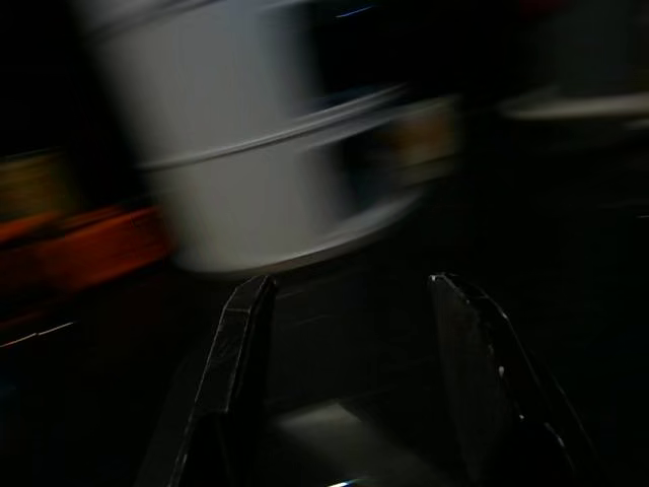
Depth to the point at [316, 198], please. [centimetres]
=> 33.8
Depth to the point at [277, 78], please. [centimetres]
=> 30.1
Depth to the point at [98, 244], please. [centimetres]
=> 42.3
Depth to the point at [321, 195], please. [centimetres]
=> 33.8
